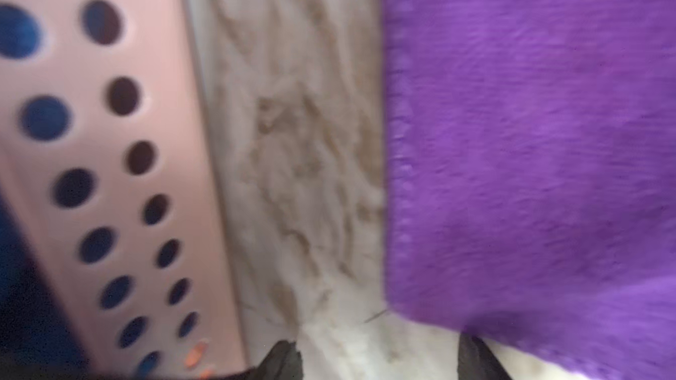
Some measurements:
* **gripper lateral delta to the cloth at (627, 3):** 0.037 metres to the right
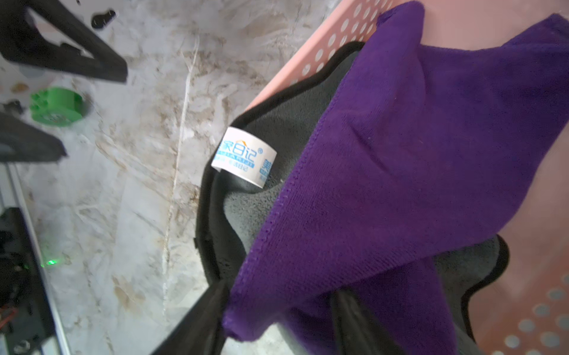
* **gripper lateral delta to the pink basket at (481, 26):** 0.196 metres to the right
